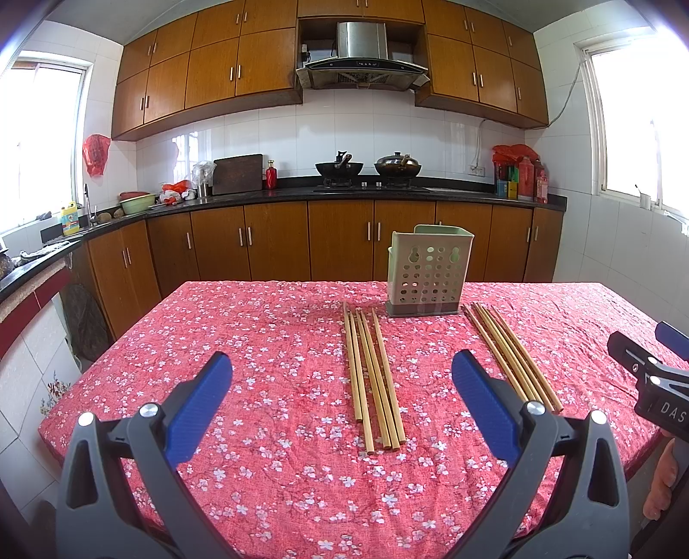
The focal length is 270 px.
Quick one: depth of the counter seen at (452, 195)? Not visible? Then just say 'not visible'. around 1.55 metres
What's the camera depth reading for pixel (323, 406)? around 0.27 metres
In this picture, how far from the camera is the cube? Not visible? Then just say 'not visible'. not visible
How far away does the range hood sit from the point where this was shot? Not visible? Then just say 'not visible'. around 1.28 metres
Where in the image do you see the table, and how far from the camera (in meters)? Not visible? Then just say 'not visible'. (241, 345), 0.37 metres
